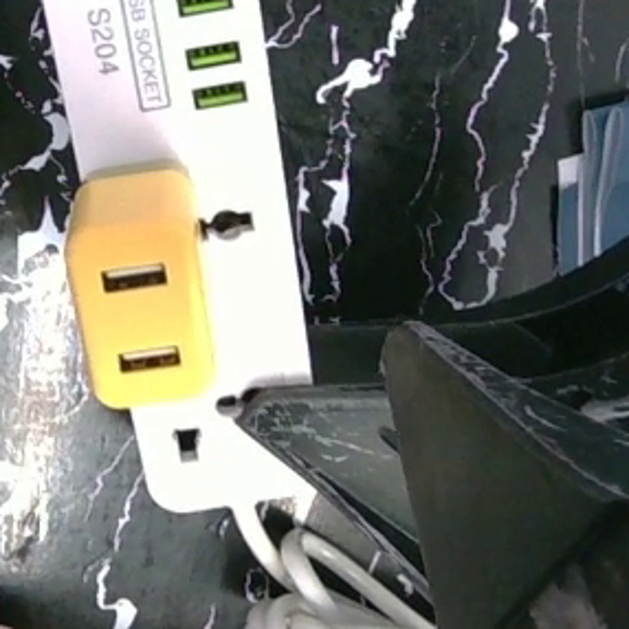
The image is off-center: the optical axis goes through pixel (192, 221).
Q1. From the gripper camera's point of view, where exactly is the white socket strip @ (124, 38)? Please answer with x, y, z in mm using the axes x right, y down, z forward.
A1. [-16, -42, 199]

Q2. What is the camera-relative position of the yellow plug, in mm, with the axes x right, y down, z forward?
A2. [-11, 3, 164]

